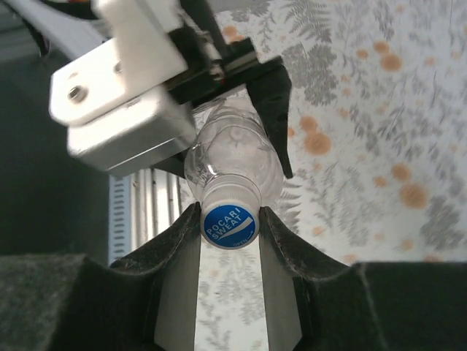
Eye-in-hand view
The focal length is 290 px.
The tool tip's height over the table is 33.0 centimeters.
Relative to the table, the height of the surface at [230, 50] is 35.9 centimeters.
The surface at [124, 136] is 39.4 centimeters above the table.
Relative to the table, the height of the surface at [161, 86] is 40.0 centimeters.
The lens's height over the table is 47.6 centimeters.
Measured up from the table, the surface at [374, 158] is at 0.0 centimeters.
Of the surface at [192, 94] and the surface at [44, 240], the surface at [44, 240] is lower.
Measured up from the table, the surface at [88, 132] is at 39.4 centimeters.
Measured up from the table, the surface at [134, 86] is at 40.3 centimeters.
